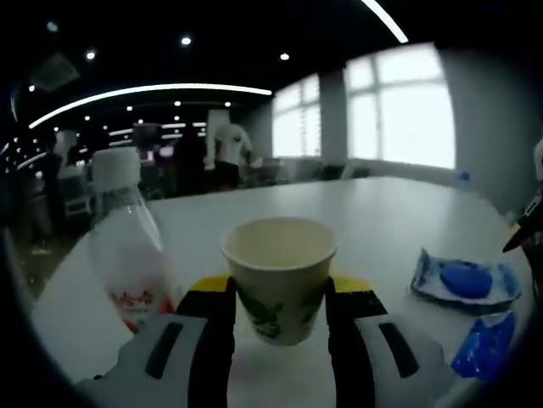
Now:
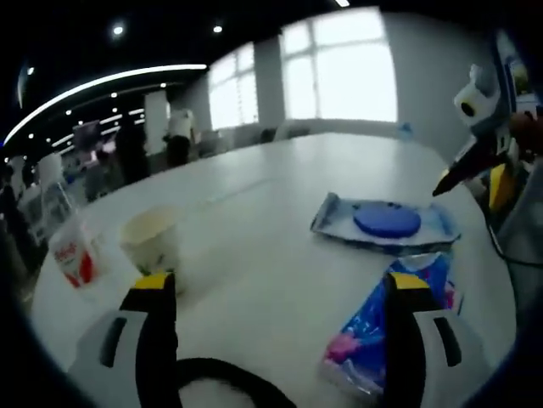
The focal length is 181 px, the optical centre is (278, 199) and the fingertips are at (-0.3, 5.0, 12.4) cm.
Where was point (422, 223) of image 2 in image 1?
[492, 283]
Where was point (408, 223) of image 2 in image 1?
[484, 284]
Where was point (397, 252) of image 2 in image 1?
[477, 311]
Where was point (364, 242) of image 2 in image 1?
[453, 301]
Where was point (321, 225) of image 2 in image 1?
[419, 282]
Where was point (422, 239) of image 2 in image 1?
[494, 298]
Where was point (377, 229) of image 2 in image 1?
[462, 289]
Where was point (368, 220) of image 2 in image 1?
[456, 280]
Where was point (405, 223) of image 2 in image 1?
[482, 283]
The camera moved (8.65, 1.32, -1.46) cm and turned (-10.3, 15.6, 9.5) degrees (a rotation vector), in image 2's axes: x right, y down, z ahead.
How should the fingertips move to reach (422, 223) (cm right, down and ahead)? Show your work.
In image 1: (492, 283)
Lens distortion: too large to triangulate
Depth by eye ≈ 20.2 cm
Right of the camera ≈ 21.2 cm
Down from the camera ≈ 3.6 cm
Offset = (right, down, depth) - fingertips = (21.2, 3.6, 20.2) - (-0.3, 5.0, 12.4) = (21.5, -1.4, 7.8) cm
Is that point where the fingertips would close? no
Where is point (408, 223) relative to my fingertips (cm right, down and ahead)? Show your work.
In image 1: (484, 284)
Lens distortion: too large to triangulate
Depth by eye ≈ 20.3 cm
Right of the camera ≈ 18.2 cm
Down from the camera ≈ 3.4 cm
Offset = (right, down, depth) - fingertips = (18.2, 3.4, 20.3) - (-0.3, 5.0, 12.4) = (18.5, -1.6, 7.9) cm
Is that point where the fingertips would close? no
